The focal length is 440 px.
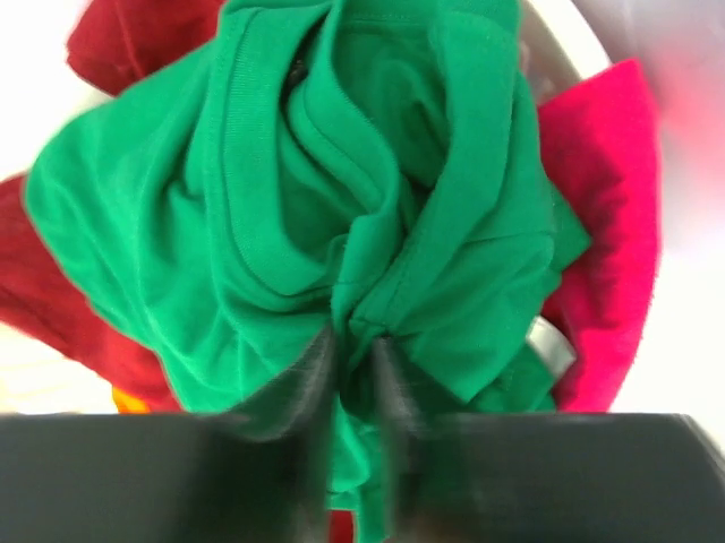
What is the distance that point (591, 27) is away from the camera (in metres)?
0.18

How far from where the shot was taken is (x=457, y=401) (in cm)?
8.5

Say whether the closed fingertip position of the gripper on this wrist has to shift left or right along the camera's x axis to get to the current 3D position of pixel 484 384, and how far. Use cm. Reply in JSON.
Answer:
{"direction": "right", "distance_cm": 4.4}

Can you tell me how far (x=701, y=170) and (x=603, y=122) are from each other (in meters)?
0.05

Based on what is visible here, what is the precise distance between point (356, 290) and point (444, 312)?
1.19 inches

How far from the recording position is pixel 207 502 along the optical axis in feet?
0.11

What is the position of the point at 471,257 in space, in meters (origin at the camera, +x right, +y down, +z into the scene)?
(0.034, -0.005, 0.136)

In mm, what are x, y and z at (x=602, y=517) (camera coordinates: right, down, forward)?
(16, 16, 29)

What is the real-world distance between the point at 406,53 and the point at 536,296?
0.09 metres

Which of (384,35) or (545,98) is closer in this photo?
(384,35)

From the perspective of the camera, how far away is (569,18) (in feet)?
0.59

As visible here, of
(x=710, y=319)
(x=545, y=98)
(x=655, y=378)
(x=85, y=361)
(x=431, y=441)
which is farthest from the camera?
(x=85, y=361)

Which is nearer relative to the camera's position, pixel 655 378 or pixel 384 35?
pixel 384 35

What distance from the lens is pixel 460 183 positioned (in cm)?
12.8

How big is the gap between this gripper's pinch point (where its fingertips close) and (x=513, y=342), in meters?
0.05

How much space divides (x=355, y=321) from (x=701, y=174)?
6.27 inches

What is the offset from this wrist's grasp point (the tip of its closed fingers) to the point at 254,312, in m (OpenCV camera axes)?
(-0.032, -0.008, -0.008)

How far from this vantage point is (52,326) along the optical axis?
0.30 metres

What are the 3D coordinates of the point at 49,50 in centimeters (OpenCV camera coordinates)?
(-18.9, -13.6, 26.7)

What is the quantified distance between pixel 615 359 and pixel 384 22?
14.6cm

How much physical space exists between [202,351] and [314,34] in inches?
4.61

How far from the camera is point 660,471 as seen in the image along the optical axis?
0.101ft

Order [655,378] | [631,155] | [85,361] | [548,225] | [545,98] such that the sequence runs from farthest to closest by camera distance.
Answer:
1. [85,361]
2. [655,378]
3. [545,98]
4. [631,155]
5. [548,225]

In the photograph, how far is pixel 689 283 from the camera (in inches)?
8.93

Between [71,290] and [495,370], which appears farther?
[71,290]

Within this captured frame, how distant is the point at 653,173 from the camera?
0.509 ft

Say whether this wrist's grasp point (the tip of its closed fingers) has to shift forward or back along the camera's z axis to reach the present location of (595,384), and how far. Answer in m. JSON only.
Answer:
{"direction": "forward", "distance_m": 0.020}
